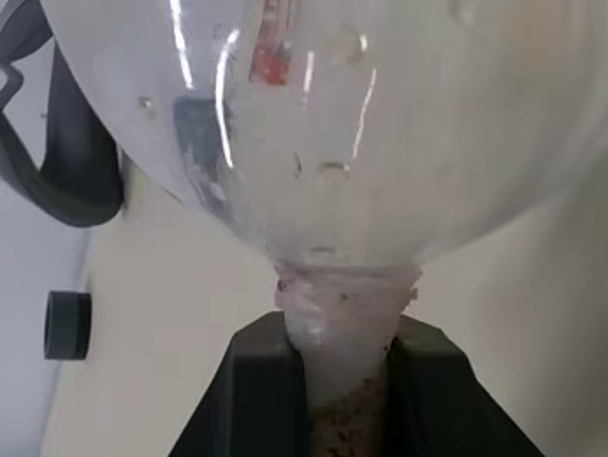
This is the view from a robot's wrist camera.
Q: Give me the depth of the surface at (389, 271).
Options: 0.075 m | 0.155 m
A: 0.075 m
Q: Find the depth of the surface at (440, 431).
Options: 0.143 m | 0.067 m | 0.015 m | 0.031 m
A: 0.067 m
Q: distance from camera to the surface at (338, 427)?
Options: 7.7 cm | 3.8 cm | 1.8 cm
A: 7.7 cm
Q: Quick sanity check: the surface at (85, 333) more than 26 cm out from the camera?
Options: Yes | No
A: Yes
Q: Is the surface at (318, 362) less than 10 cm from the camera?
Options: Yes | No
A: Yes
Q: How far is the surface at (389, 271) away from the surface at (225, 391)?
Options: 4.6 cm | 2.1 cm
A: 2.1 cm
